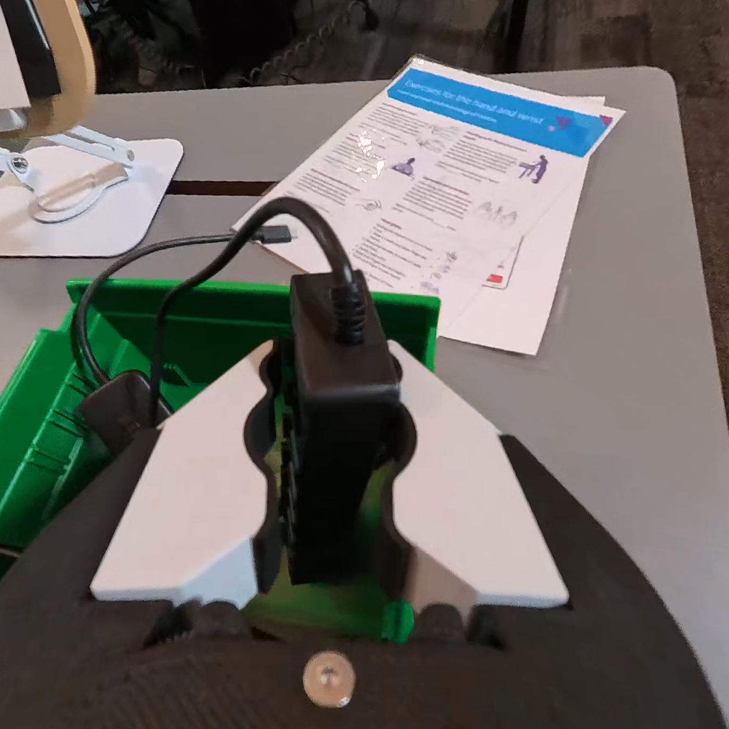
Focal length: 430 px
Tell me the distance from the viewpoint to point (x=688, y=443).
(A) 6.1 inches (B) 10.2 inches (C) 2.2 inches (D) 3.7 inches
B

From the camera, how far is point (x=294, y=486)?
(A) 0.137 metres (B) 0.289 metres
A

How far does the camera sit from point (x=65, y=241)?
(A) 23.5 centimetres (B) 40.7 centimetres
B

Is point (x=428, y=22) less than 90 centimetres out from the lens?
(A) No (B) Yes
A

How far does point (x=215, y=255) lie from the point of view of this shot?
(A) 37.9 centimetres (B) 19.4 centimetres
A

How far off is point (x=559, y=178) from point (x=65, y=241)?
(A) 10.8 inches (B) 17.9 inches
B

